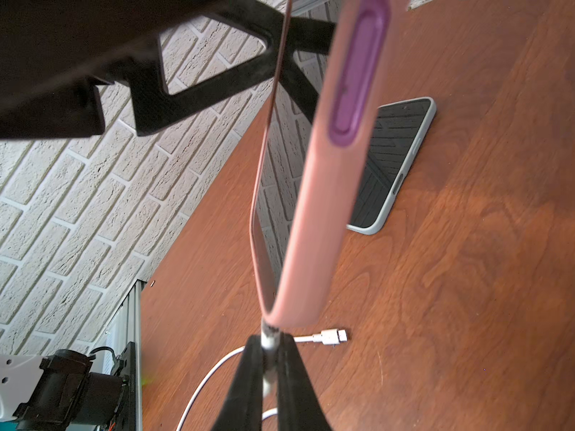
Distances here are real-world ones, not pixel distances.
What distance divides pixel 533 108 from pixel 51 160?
76.6 centimetres

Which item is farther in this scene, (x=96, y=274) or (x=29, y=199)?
(x=96, y=274)

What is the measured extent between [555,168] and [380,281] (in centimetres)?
13.5

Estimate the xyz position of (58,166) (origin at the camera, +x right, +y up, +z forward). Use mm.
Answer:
(-508, 102, 500)

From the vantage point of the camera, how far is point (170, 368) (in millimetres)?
358

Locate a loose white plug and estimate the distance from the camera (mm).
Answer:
[331, 336], 215 mm

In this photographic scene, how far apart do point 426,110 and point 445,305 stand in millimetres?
183

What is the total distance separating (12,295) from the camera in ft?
1.702

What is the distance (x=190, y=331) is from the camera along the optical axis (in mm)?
371

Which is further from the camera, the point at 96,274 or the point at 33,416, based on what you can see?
the point at 96,274

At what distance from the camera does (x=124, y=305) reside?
631mm

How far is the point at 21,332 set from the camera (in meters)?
0.548

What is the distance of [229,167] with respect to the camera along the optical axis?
23.42 inches

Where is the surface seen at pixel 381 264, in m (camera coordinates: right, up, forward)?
(0.082, -0.040, 0.221)

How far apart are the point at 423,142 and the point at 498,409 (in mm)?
205

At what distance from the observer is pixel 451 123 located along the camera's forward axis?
0.798ft

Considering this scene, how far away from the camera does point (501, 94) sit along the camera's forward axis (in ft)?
0.736

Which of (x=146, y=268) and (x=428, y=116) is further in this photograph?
(x=146, y=268)
